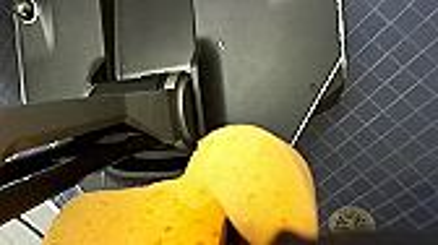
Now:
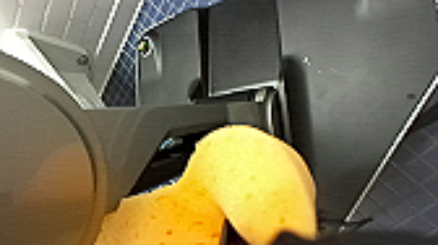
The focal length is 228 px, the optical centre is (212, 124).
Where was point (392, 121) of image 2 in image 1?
[297, 110]
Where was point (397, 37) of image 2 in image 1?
[303, 28]
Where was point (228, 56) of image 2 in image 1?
[138, 32]
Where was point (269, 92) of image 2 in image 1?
[181, 78]
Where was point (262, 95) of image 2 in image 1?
[173, 80]
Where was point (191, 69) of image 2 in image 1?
[92, 46]
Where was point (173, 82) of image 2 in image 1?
[69, 60]
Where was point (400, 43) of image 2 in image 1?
[305, 33]
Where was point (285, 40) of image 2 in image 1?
[199, 21]
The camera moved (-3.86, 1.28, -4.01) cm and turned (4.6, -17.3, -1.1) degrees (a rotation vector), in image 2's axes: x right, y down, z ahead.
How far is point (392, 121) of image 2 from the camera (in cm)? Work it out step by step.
Same point in image 1: (297, 110)
Lens distortion: small
Without the rotation = (297, 110) rotated by (-4.6, 17.3, 1.1) degrees = (388, 130)
Disparity in y = 130 - 121 = 9 px, too small to triangulate
Estimated depth ≈ 34.7 cm
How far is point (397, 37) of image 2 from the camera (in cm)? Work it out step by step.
Same point in image 1: (303, 28)
Lens distortion: small
Without the rotation = (303, 28) rotated by (-4.6, 17.3, 1.1) degrees = (394, 36)
Disparity in x = 394 - 397 = -3 px, too small to triangulate
Estimated depth ≈ 34.5 cm
